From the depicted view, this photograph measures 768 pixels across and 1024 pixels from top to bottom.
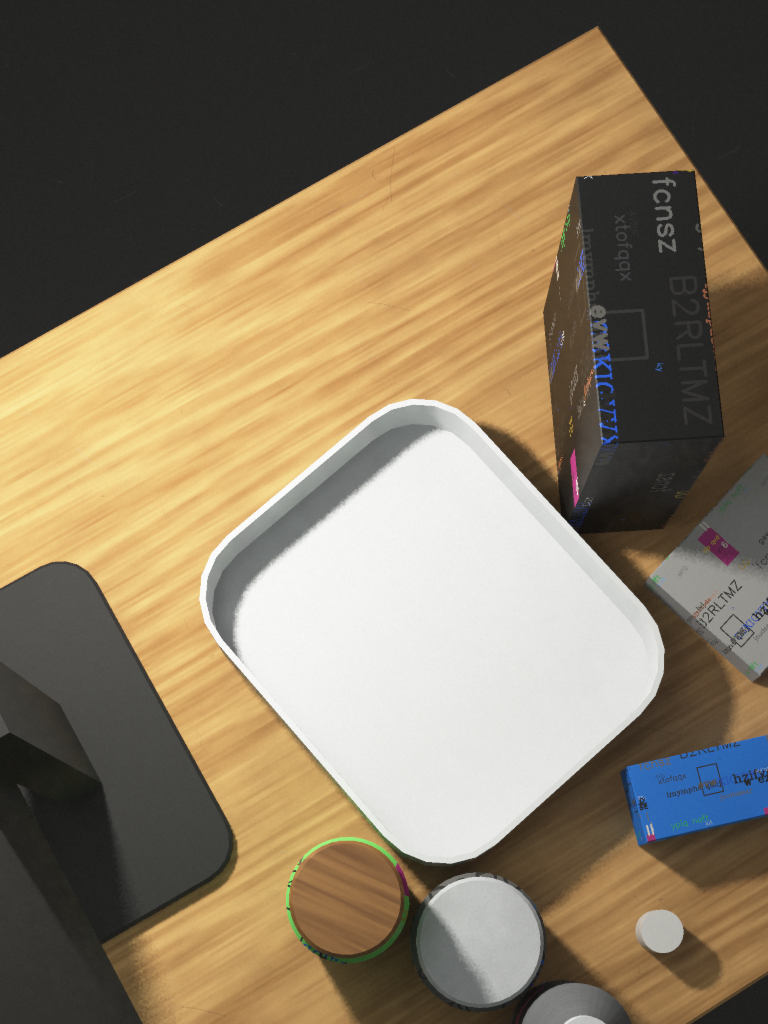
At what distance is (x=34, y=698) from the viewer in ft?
3.214

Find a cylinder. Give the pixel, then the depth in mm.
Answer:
(659, 931), 1043 mm

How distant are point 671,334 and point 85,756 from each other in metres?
0.428

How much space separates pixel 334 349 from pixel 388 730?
24.7 cm

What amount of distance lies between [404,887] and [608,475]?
24.7cm

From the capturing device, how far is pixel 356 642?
1105 millimetres

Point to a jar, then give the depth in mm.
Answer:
[347, 900], 925 mm

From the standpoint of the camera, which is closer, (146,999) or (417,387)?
(146,999)

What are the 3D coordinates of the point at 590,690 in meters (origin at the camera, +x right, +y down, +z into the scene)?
(0.126, 0.109, 1.098)

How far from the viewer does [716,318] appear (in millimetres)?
1157

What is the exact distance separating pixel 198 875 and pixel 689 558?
351mm

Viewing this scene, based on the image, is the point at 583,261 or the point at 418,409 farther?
the point at 418,409

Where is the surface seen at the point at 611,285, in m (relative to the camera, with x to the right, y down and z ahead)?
(0.119, -0.118, 0.937)

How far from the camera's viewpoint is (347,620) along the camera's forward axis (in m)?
1.108

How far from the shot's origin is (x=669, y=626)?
1.110 m

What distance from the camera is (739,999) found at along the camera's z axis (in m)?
1.950

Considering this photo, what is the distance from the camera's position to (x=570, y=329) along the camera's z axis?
101.8 cm

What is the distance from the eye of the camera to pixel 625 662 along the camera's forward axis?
3.614ft
